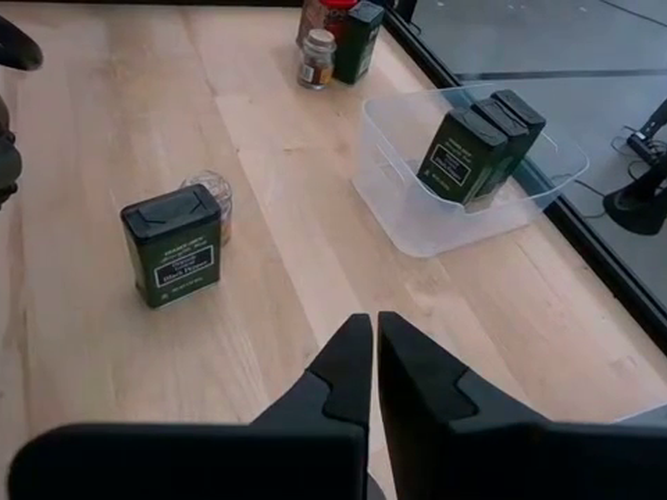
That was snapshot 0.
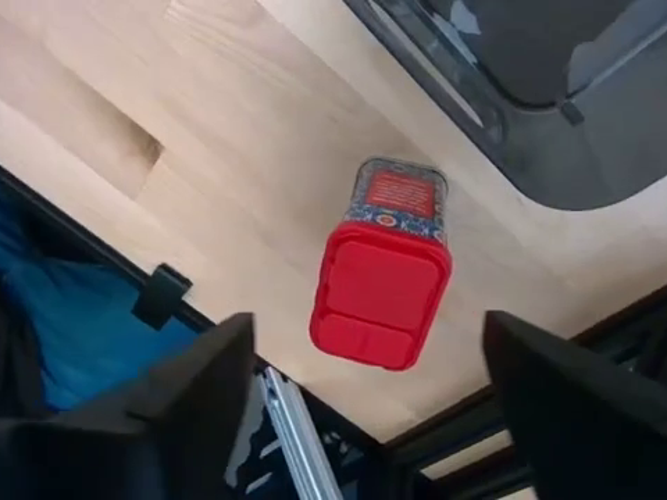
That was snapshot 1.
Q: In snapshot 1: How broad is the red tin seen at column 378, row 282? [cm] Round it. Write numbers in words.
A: five centimetres
